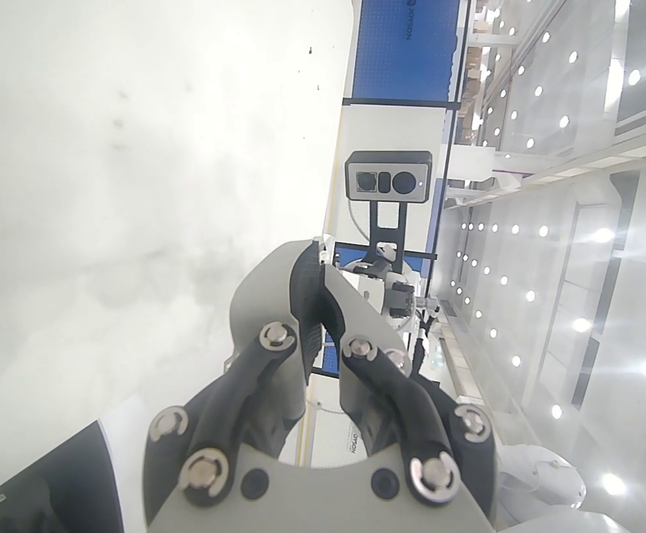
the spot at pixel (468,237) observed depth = 660.4cm
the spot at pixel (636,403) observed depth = 338.2cm
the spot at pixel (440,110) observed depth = 275.6cm
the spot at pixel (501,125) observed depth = 569.6cm
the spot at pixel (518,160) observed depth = 484.7cm
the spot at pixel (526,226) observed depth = 535.0cm
